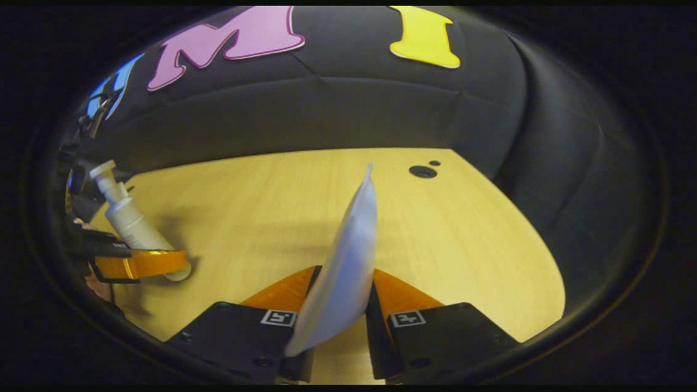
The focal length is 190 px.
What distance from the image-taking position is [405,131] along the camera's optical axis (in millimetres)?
415

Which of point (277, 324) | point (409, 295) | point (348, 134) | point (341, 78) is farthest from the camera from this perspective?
point (348, 134)

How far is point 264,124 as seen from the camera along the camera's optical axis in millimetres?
360

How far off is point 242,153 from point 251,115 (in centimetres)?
13.1

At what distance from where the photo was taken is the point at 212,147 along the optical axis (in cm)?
38.0

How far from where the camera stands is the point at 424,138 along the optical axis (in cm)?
43.2

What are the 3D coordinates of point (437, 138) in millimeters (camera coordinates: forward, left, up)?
(431, -235, 178)

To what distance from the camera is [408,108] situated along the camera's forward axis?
360mm

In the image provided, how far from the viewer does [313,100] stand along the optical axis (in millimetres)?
334

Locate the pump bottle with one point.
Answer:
(126,217)

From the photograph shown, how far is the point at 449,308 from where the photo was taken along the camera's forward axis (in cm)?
6.6

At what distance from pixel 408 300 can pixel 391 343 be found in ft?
0.136

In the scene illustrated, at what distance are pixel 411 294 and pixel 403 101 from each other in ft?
1.332

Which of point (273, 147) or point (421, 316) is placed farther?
point (273, 147)

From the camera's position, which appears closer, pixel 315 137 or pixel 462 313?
pixel 462 313

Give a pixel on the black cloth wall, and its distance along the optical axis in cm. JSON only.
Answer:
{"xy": [346, 115], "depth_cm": 37.2}

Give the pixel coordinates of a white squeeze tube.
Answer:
(346, 264)

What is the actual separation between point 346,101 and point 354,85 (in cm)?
4.9

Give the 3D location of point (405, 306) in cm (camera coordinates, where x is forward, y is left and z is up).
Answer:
(8.2, -3.3, -6.8)

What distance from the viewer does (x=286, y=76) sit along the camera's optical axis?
0.900 ft
